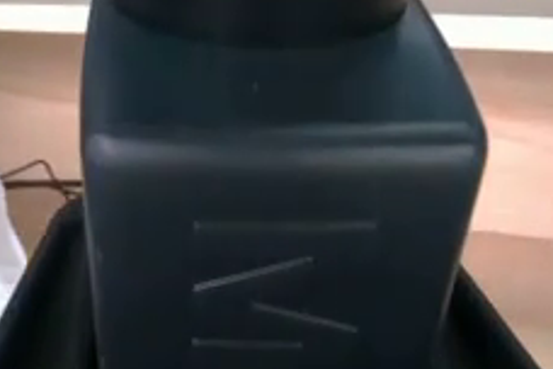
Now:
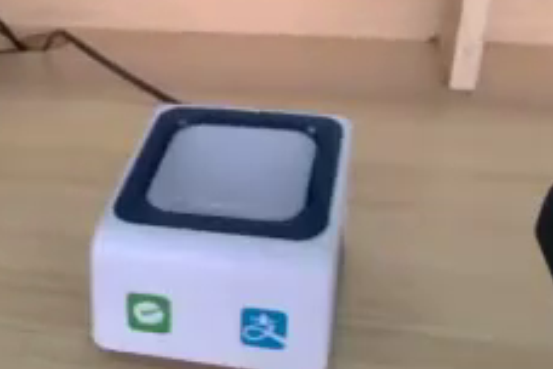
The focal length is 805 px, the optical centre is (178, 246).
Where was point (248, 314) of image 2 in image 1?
out of view
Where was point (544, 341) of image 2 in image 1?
out of view
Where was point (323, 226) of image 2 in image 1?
out of view
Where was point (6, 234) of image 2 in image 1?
out of view
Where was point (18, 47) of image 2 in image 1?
hidden
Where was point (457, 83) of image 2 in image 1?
out of view
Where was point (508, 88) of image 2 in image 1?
out of view
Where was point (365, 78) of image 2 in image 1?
out of view
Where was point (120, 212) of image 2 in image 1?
out of view
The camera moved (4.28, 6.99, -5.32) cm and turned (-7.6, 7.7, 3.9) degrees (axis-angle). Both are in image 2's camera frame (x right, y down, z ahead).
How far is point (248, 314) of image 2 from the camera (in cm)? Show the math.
In image 1: out of view, so can't triangulate
Estimated depth ≈ 30.3 cm
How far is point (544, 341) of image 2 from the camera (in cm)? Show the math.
In image 1: out of view, so can't triangulate
Estimated depth ≈ 33.7 cm
